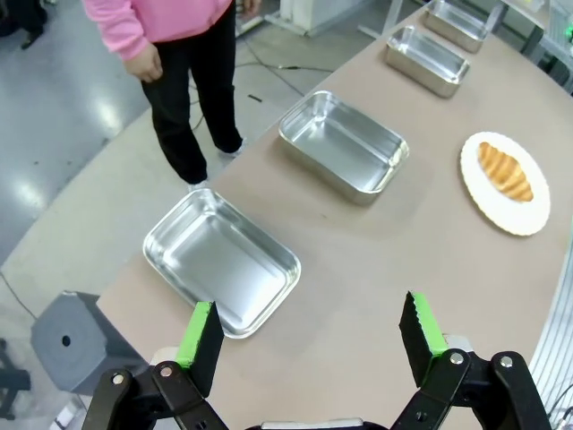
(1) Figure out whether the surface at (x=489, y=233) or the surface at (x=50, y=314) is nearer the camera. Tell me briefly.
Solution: The surface at (x=489, y=233), it seems.
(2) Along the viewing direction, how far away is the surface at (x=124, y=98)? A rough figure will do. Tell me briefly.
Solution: The depth is 174 centimetres.
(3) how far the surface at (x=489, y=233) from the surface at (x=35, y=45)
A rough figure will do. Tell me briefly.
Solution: Around 353 centimetres.
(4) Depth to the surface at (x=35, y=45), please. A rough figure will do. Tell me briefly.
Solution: About 205 centimetres from the camera.
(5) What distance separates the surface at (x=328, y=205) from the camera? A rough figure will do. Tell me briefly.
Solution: The surface at (x=328, y=205) sits about 48 centimetres away.
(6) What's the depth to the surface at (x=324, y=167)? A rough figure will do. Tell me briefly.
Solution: About 45 centimetres.
